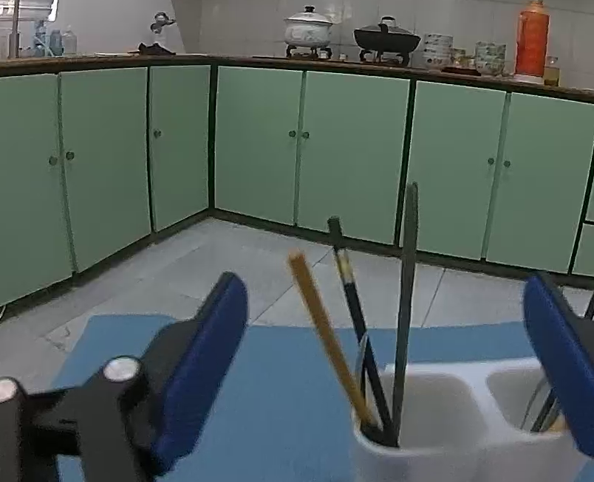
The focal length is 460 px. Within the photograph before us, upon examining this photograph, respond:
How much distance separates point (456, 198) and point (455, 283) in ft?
1.101

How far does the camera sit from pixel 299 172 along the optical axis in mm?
1971

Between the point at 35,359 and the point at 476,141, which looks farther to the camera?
the point at 476,141

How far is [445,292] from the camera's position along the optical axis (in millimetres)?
1629

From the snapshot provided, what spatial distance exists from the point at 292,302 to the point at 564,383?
1495mm

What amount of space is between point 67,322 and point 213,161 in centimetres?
112.0

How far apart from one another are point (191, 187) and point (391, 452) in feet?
6.494

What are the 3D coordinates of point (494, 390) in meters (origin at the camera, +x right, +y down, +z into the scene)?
(0.123, 0.102, 0.266)

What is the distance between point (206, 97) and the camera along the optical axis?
2015 mm

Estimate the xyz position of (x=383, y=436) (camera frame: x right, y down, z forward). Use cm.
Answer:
(4.1, 10.6, 22.5)

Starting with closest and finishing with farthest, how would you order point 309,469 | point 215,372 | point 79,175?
point 215,372 → point 309,469 → point 79,175

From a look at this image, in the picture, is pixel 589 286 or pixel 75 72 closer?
pixel 75 72

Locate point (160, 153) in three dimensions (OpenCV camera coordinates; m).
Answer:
(-0.580, -0.346, 1.828)

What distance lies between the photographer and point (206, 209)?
7.386 ft

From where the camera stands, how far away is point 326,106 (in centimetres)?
180.6

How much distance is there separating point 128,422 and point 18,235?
146.5 cm

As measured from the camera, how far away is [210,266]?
179.0cm

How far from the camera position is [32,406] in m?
0.083

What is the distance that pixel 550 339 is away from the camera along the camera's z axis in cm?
9.7

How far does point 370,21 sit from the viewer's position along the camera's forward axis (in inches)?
83.13

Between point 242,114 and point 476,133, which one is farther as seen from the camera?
point 242,114

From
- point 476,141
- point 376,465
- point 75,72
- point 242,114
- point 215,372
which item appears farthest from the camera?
point 242,114

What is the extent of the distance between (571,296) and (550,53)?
1.154 metres
